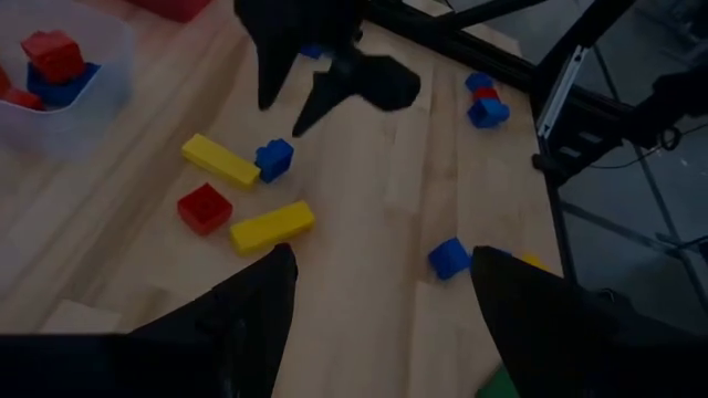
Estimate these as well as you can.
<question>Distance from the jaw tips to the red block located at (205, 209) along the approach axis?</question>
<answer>Around 18 centimetres.</answer>
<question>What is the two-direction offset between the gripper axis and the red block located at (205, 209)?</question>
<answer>14 centimetres left, 5 centimetres down.</answer>
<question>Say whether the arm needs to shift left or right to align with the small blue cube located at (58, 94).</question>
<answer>Left.</answer>
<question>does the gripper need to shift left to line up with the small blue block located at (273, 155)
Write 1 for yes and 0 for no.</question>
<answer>1</answer>
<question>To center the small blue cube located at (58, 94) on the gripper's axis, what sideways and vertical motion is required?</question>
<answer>28 centimetres left, 4 centimetres up.</answer>
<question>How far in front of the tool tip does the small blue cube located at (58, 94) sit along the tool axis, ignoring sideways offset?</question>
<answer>Around 23 centimetres.</answer>
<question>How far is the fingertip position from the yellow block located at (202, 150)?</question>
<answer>Around 29 centimetres.</answer>
